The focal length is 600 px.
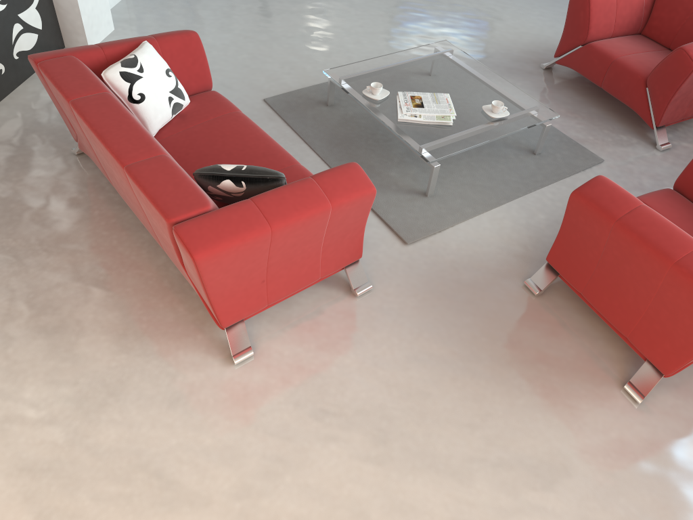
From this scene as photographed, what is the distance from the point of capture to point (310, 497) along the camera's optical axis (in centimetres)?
232

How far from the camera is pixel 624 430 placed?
2637 mm

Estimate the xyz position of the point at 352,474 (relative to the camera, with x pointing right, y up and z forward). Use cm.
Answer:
(2, -86, 240)

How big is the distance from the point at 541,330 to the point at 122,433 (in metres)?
2.00

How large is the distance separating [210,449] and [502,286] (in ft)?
5.56

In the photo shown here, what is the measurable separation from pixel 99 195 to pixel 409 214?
179cm

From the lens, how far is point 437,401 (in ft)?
8.74

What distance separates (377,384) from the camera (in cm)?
270

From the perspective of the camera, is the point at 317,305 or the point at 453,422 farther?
the point at 317,305

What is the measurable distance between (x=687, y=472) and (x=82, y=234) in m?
3.10

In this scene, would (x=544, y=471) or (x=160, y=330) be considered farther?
(x=160, y=330)

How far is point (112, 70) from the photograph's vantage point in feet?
10.1

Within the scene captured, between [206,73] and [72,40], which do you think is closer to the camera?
[206,73]

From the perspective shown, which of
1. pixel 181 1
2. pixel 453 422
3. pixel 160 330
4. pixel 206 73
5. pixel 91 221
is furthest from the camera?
pixel 181 1

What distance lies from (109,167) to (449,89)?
228 cm

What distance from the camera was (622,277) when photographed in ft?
8.95

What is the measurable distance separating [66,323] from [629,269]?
258 cm

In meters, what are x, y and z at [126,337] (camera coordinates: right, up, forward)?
(-1.01, -0.36, 2.77)

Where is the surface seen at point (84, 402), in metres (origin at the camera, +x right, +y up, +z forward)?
(-1.10, -0.60, 2.53)

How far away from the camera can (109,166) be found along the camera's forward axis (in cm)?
281

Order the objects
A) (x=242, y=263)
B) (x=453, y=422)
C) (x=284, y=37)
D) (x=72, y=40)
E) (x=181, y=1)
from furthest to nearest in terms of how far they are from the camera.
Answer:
1. (x=181, y=1)
2. (x=284, y=37)
3. (x=72, y=40)
4. (x=453, y=422)
5. (x=242, y=263)

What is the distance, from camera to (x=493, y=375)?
9.14 ft

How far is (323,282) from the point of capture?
3111 millimetres
